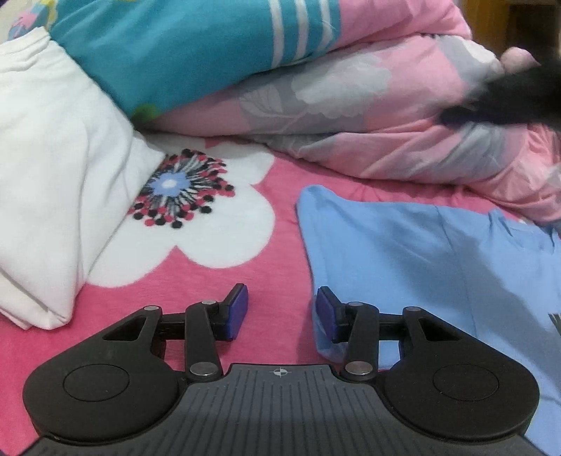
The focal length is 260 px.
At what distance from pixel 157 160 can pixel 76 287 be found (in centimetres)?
18.7

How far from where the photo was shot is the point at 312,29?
21.8 cm

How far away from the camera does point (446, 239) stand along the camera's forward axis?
0.236 metres

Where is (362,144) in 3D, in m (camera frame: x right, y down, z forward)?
(0.094, -0.104, 0.289)

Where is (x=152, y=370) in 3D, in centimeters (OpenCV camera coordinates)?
(-3.6, 3.8, 6.0)

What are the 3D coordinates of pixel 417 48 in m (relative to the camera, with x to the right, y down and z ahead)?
(0.187, -0.254, 0.262)

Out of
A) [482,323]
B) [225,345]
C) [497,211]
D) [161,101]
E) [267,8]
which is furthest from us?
[497,211]

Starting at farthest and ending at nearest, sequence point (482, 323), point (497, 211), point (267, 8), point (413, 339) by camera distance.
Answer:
point (497, 211) > point (267, 8) > point (482, 323) > point (413, 339)

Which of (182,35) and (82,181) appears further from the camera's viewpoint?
(182,35)

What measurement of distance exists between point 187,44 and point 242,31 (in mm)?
59

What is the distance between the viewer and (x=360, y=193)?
0.969 feet

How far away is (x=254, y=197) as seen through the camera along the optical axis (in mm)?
253

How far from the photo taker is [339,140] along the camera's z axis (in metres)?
0.294

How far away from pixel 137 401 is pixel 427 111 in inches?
14.41

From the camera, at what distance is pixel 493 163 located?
0.969 ft

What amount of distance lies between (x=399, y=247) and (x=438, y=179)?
0.532 ft

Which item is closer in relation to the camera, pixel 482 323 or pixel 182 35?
pixel 482 323

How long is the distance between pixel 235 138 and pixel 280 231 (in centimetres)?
19.2

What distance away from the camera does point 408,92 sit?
263 millimetres

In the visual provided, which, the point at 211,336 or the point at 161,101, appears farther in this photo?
the point at 161,101

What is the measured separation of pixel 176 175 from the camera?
26.7 centimetres

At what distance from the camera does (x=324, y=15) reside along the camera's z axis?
0.686 ft

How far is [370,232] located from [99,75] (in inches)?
13.92
